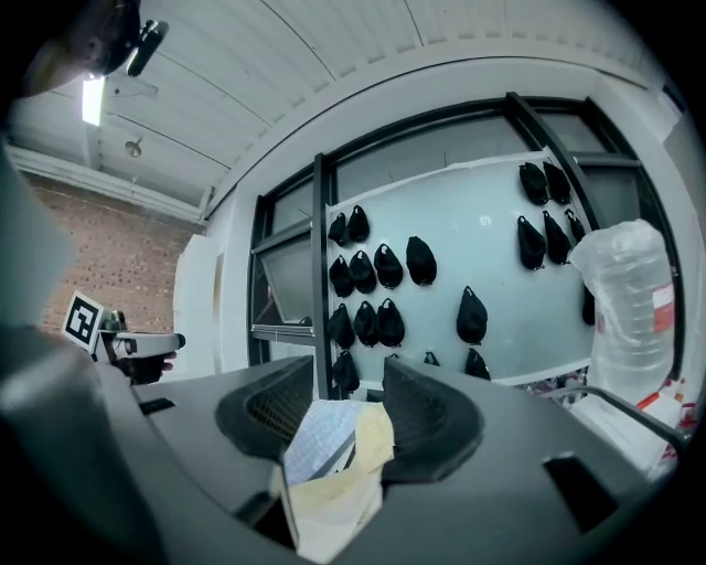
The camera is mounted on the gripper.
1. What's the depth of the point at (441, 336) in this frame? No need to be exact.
766mm
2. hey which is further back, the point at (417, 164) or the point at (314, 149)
the point at (314, 149)
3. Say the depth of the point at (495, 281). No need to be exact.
667mm
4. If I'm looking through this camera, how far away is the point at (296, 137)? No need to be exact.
1148mm
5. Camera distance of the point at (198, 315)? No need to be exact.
1098mm
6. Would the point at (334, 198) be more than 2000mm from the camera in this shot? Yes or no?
no
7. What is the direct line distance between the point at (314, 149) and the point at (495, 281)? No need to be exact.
1681mm
